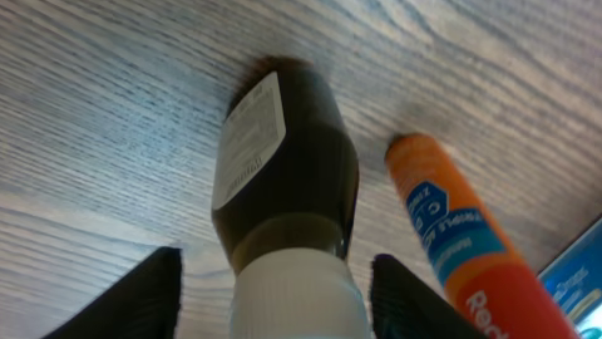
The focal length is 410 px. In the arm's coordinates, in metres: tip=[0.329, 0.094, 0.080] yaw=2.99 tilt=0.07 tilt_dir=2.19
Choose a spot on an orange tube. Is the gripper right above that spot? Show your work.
Orange tube: at (497, 294)
Where the gripper would land: (271, 260)
Error right in the image ≈ 0.066 m
Error up in the image ≈ -0.022 m
Image right, in the arm's axes = (cos(yaw), sin(yaw)) = (cos(2.99), sin(2.99)) = (-0.989, 0.151)
Image up, in the arm's axes = (-sin(yaw), cos(yaw)) = (-0.151, -0.989)
Move = error right * image right + error up * image up = 0.066 * (-0.989, 0.151) + (-0.022) * (-0.151, -0.989) = (-0.062, 0.032) m
Target = tip + move = (0.329, 0.094) + (-0.062, 0.032) = (0.267, 0.126) m
Length of the move = sqrt((-0.062)^2 + 0.032^2) = 0.070 m
Lined up (within 0.02 m)? 0.070 >= 0.02, so no
